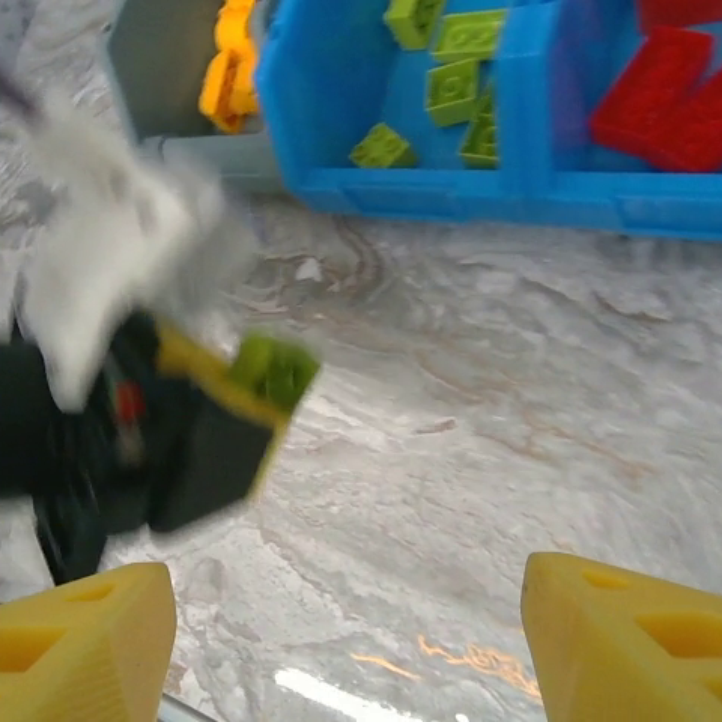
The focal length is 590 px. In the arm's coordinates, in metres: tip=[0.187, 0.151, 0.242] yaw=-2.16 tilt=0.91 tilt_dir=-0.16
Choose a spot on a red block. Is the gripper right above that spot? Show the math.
Red block: pixel (671, 60)
Where the gripper would land: (570, 578)
Offset right in the image ≈ 0.092 m
Offset up in the image ≈ 0.254 m
Image right, in the arm's axes = (cos(yaw), sin(yaw)) = (cos(-2.16), sin(-2.16)) = (-0.556, -0.831)
Image up, in the arm's axes = (-sin(yaw), cos(yaw)) = (0.831, -0.556)
Move = offset right × image right + offset up × image up = 0.092 × (-0.556, -0.831) + 0.254 × (0.831, -0.556) = (0.160, -0.218) m
New position = tip + move = (0.187, 0.151) + (0.160, -0.218) = (0.347, -0.067) m
Length of the move = √(0.160² + (-0.218)²) = 0.270 m
Lined up (within 0.02 m)? 0.270 ≥ 0.02, so no
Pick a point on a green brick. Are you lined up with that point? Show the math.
Green brick: pixel (409, 26)
Where the gripper would land: (570, 578)
Offset right in the image ≈ -0.046 m
Offset up in the image ≈ 0.353 m
Image right, in the arm's axes = (cos(yaw), sin(yaw)) = (cos(-2.16), sin(-2.16)) = (-0.556, -0.831)
Image up, in the arm's axes = (-sin(yaw), cos(yaw)) = (0.831, -0.556)
Move = offset right × image right + offset up × image up = -0.046 × (-0.556, -0.831) + 0.353 × (0.831, -0.556) = (0.319, -0.158) m
New position = tip + move = (0.187, 0.151) + (0.319, -0.158) = (0.506, -0.007) m
Length of the move = √(0.319² + (-0.158)²) = 0.356 m
Lined up (within 0.02 m)? 0.356 ≥ 0.02, so no
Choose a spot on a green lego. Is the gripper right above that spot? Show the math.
Green lego: pixel (450, 86)
Where the gripper would land: (570, 578)
Offset right in the image ≈ -0.024 m
Offset up in the image ≈ 0.294 m
Image right, in the arm's axes = (cos(yaw), sin(yaw)) = (cos(-2.16), sin(-2.16)) = (-0.556, -0.831)
Image up, in the arm's axes = (-sin(yaw), cos(yaw)) = (0.831, -0.556)
Move = offset right × image right + offset up × image up = -0.024 × (-0.556, -0.831) + 0.294 × (0.831, -0.556) = (0.258, -0.144) m
New position = tip + move = (0.187, 0.151) + (0.258, -0.144) = (0.445, 0.007) m
Length of the move = √(0.258² + (-0.144)²) = 0.295 m
Lined up (within 0.02 m)? 0.295 ≥ 0.02, so no
